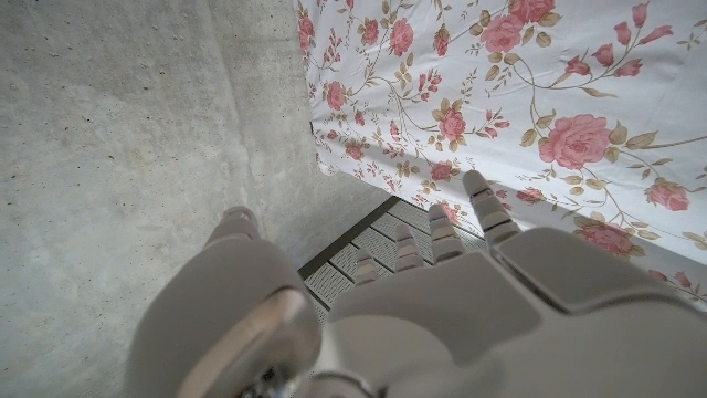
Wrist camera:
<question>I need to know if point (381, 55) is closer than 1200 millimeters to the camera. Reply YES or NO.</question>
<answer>YES.</answer>
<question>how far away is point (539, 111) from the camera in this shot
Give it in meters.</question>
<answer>~0.393 meters.</answer>
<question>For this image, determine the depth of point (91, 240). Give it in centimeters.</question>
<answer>~64.3 centimeters.</answer>
